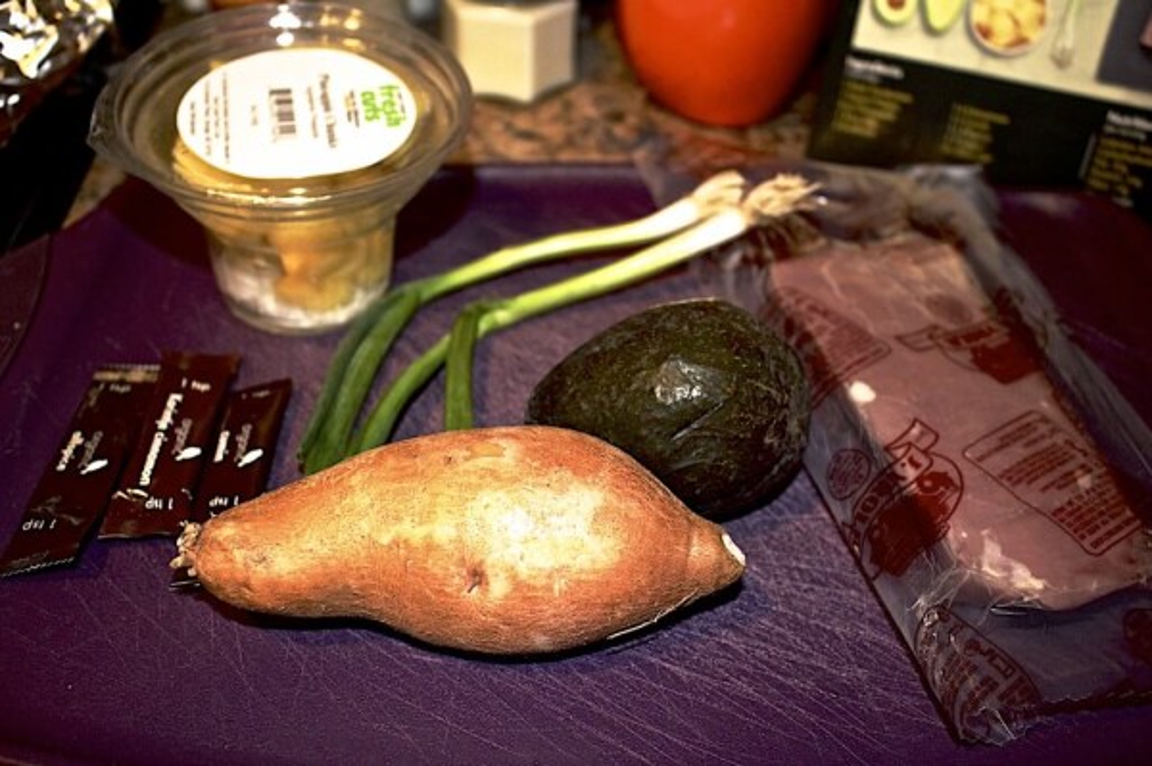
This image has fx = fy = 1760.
Of point (x=461, y=503) and the green onion located at (x=565, y=294), nearest the camera position is point (x=461, y=503).
The camera is separated from the sweet potato by 0.53 metres.
The container label located at (x=296, y=114) and the green onion located at (x=565, y=294) sit about 0.12 metres from each other.
